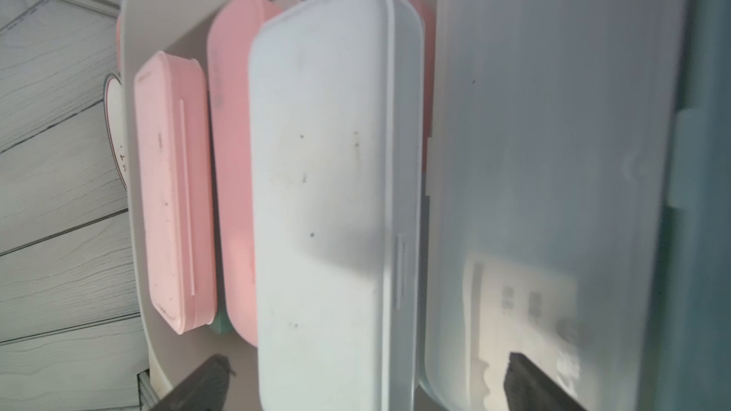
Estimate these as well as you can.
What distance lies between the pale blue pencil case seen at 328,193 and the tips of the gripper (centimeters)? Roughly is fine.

6 centimeters.

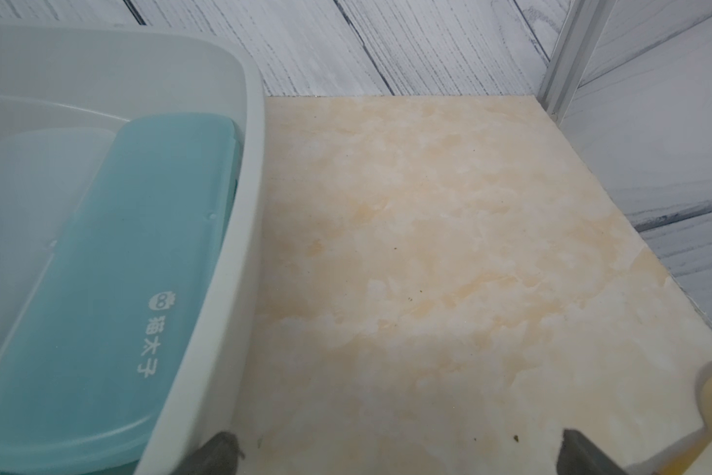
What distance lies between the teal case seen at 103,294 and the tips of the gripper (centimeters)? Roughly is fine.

15 centimeters.

